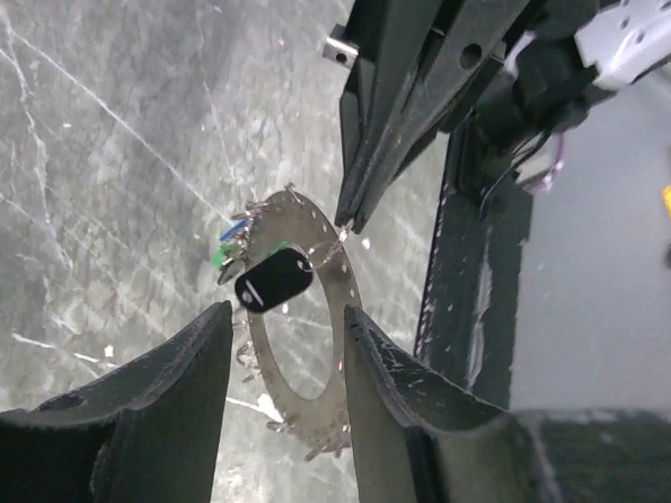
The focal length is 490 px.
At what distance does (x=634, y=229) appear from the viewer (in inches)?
26.60

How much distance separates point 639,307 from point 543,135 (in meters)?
0.287

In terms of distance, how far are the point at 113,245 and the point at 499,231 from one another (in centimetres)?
39.9

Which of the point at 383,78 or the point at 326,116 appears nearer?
the point at 383,78

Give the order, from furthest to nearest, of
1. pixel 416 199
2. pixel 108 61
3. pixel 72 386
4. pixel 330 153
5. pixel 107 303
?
pixel 416 199 > pixel 330 153 > pixel 108 61 > pixel 107 303 > pixel 72 386

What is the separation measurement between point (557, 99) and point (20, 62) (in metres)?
0.467

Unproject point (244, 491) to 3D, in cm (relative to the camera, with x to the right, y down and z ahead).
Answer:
(-6.9, 18.1, 36.0)

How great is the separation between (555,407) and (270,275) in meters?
0.425

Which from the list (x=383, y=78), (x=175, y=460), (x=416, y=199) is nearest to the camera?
(x=175, y=460)

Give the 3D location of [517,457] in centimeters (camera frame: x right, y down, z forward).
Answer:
(1.3, 1.4, 3.4)

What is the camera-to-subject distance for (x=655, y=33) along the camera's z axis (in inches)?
15.89

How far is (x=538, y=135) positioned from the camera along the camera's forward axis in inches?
20.83

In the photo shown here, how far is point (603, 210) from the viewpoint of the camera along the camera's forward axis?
25.78 inches

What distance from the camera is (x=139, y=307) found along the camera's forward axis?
1.175ft

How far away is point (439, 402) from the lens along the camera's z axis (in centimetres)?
7.8

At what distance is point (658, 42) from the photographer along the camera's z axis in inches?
15.97

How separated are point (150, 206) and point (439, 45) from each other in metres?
0.273

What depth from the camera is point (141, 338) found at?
0.353 m

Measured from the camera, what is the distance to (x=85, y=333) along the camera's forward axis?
336 millimetres

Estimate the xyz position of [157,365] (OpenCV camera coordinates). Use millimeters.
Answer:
(-35, 22, 93)

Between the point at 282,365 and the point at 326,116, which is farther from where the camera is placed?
the point at 326,116

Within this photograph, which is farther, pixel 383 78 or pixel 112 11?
pixel 112 11

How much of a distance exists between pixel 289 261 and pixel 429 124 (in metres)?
0.086
